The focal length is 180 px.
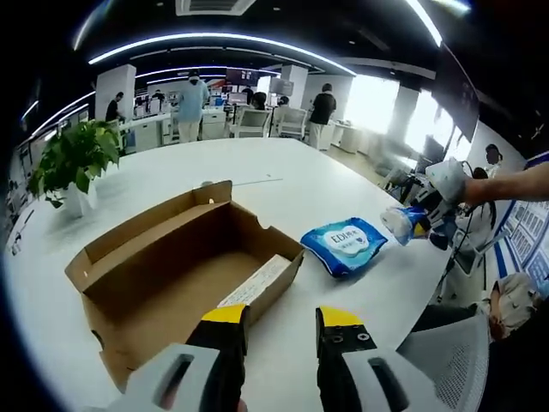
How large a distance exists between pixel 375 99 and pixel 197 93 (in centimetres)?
392.0

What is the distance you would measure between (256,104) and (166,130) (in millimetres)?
1679

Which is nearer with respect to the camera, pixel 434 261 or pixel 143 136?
pixel 434 261

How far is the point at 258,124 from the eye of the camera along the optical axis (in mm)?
2179

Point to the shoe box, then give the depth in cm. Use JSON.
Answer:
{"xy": [176, 275], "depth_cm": 25.8}

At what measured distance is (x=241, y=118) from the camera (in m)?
2.03

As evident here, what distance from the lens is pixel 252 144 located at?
912mm

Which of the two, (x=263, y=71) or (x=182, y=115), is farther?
(x=263, y=71)

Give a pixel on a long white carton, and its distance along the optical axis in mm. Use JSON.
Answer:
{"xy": [255, 281], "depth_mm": 217}

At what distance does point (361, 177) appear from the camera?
78.7cm

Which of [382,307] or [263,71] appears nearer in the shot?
[382,307]

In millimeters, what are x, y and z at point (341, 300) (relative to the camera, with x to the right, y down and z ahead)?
(102, 134, 280)

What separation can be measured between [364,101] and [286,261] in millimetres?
4933

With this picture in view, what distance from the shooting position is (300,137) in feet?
9.69

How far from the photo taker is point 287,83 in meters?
2.73

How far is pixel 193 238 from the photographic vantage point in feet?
0.86

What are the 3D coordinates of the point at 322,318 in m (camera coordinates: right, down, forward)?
(0.022, 0.053, 0.088)

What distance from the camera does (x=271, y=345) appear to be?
0.21 metres

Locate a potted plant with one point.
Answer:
[73, 163]

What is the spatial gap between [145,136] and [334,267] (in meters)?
3.14
